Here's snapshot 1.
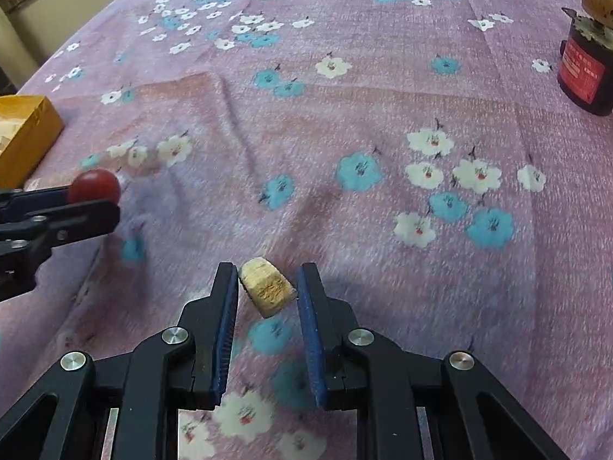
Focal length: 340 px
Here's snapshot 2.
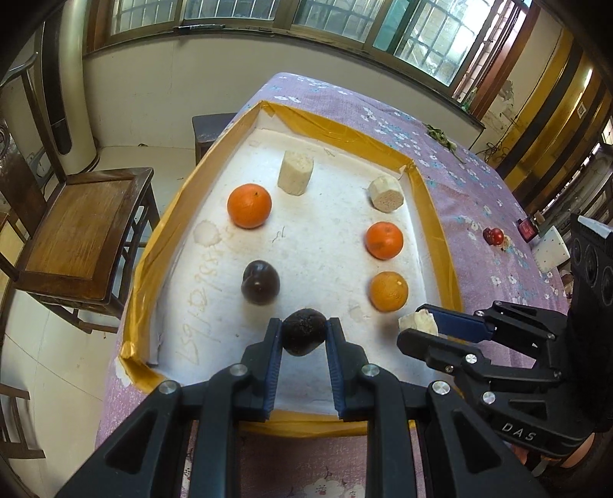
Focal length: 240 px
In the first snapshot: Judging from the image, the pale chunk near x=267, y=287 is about 0.021 meters long.
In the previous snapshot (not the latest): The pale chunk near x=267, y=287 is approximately 0.014 meters in width.
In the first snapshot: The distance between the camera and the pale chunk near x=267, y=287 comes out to 0.114 meters.
